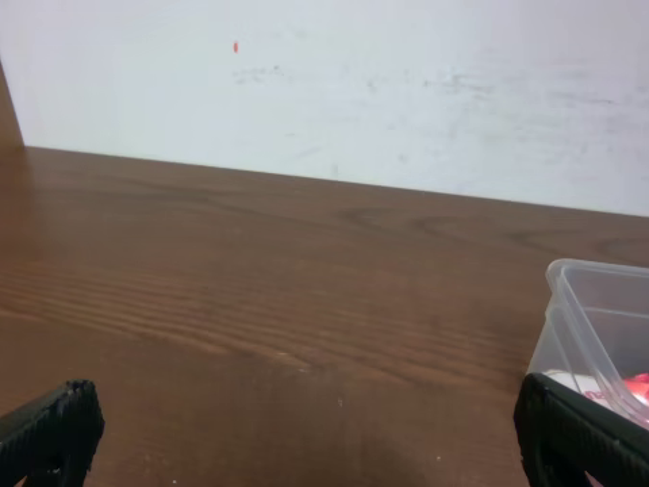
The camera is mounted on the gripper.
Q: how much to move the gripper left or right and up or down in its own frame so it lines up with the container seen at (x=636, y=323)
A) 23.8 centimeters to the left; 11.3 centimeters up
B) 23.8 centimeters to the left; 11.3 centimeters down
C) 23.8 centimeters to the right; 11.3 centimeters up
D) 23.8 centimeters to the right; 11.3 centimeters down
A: D)
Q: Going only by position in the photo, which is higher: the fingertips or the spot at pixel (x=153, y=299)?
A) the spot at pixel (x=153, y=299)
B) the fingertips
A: A)
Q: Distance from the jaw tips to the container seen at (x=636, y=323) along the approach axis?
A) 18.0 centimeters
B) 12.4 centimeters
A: A)
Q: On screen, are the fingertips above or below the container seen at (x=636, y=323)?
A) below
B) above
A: A)
